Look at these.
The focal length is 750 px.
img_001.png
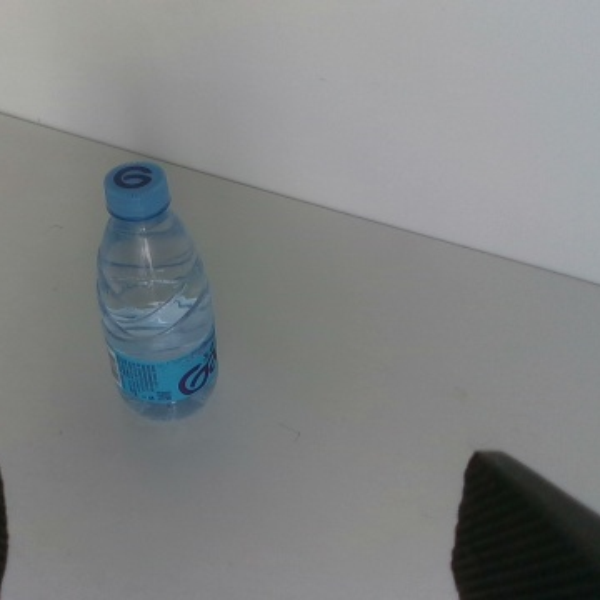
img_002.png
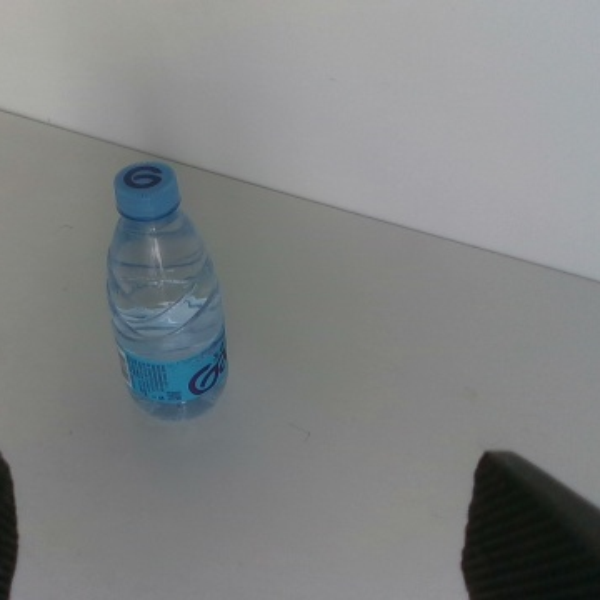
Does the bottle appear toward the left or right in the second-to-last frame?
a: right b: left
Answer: b
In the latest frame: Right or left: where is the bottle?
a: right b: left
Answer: b
